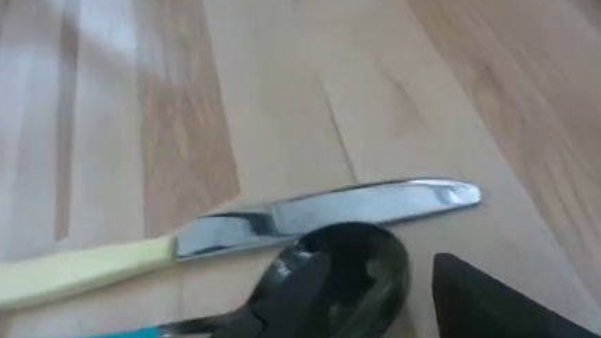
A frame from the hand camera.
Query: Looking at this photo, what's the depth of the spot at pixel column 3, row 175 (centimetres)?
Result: 26.5 centimetres.
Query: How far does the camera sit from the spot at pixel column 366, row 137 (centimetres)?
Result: 15.7 centimetres.
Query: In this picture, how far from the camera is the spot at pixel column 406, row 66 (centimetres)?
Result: 16.3 centimetres.
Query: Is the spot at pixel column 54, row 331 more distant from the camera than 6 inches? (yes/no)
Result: Yes.
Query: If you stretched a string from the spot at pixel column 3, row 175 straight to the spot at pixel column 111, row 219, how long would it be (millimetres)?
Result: 106 millimetres.
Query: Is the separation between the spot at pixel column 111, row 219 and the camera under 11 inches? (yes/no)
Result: Yes.
